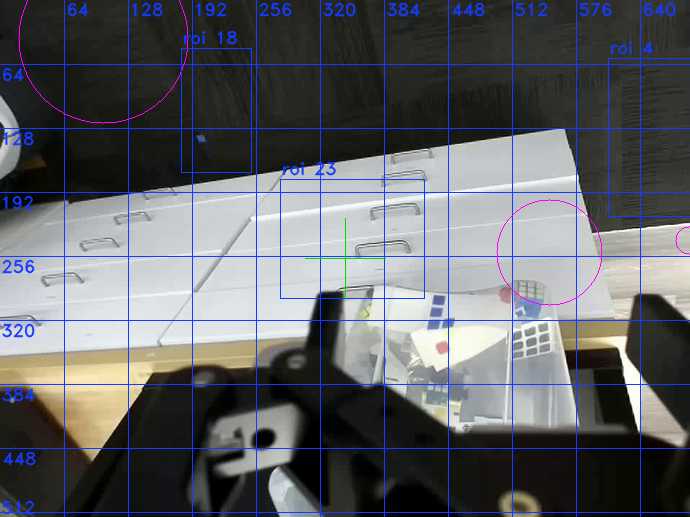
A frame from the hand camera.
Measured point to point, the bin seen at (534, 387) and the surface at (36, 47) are 1672 mm apart.
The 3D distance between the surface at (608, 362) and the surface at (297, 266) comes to 616 mm.
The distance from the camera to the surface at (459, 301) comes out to 638 mm.
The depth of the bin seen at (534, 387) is 578 mm.
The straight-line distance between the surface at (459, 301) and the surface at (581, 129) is 953 mm.
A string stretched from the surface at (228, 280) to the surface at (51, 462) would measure 493 mm.
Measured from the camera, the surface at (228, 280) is 1115 mm away.
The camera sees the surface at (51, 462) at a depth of 1094 mm.
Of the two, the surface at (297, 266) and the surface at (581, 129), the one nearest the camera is the surface at (297, 266).
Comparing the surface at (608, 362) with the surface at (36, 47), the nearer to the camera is the surface at (608, 362).
